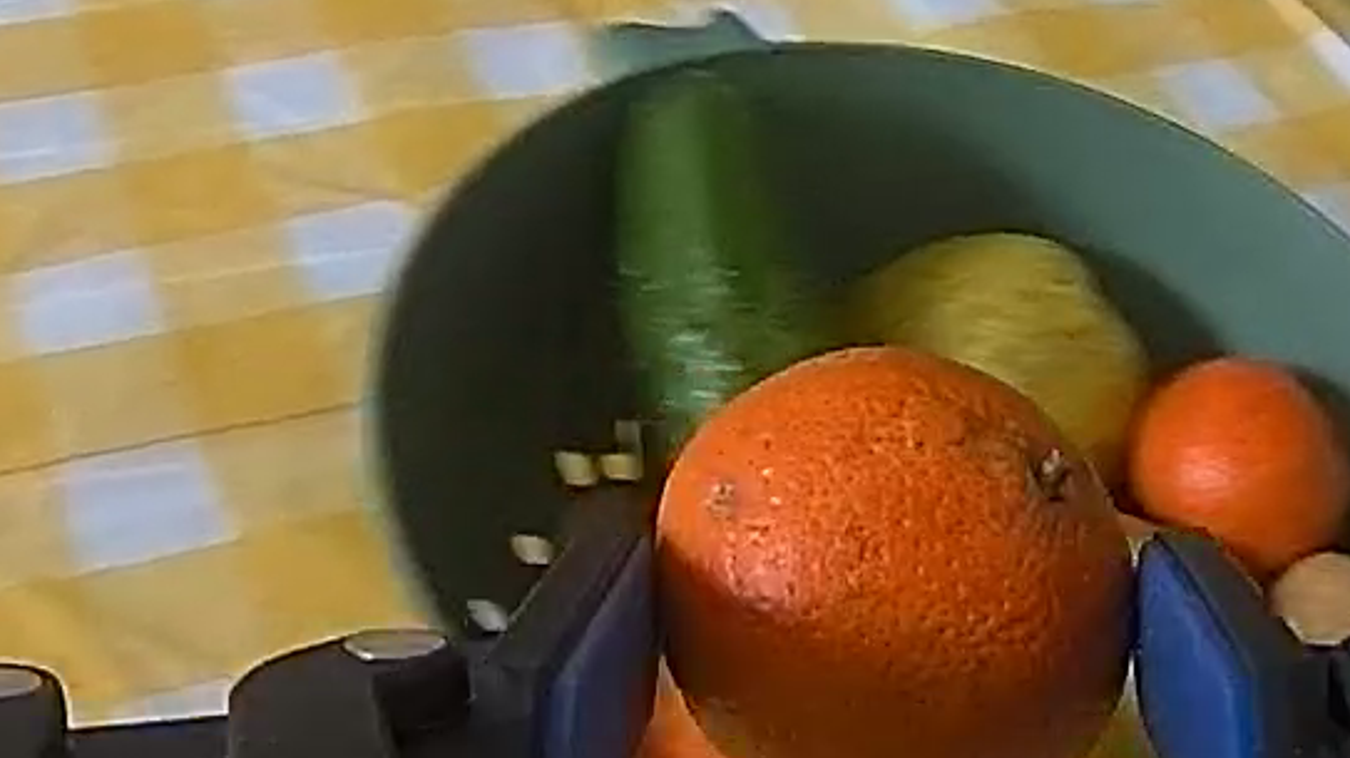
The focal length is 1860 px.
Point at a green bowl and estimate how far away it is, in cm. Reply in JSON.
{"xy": [498, 371], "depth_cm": 31.6}
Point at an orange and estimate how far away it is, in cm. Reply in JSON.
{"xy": [883, 550], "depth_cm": 13.7}
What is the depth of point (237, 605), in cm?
32.3
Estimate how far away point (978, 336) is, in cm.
33.7
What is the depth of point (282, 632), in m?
0.32
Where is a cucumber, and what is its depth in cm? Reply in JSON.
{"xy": [719, 304], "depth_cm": 30.8}
